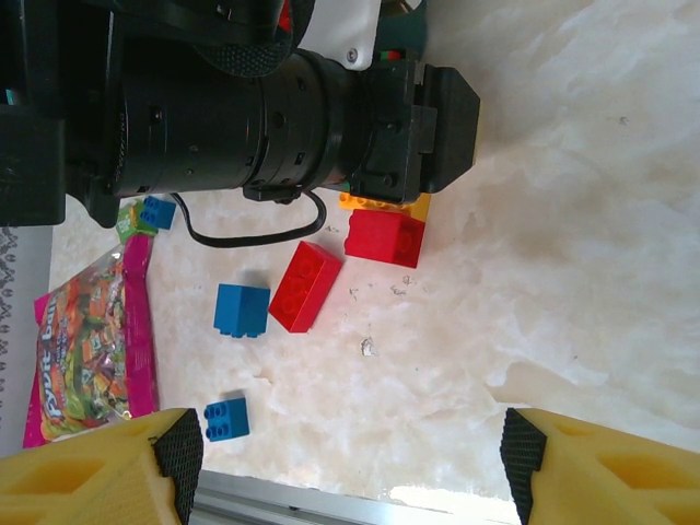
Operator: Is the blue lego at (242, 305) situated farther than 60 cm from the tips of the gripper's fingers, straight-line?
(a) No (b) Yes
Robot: a
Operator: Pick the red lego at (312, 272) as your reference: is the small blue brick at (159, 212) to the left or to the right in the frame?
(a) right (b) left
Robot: b
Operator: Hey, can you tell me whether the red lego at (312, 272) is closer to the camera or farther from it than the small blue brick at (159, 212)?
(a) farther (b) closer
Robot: b
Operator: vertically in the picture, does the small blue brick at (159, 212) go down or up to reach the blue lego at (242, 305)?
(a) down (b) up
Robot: a
